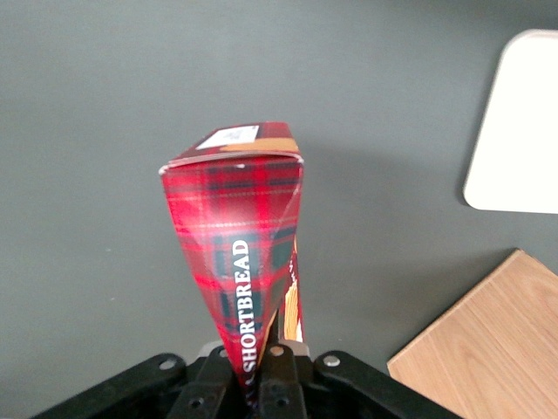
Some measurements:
Seen from the camera, the surface at [44, 332] lies at a depth of 70.3cm.
Measured from the camera, the closer of the surface at [316, 374] and the surface at [322, 284] is the surface at [316, 374].
The camera sees the surface at [362, 257] at a depth of 62.0cm.
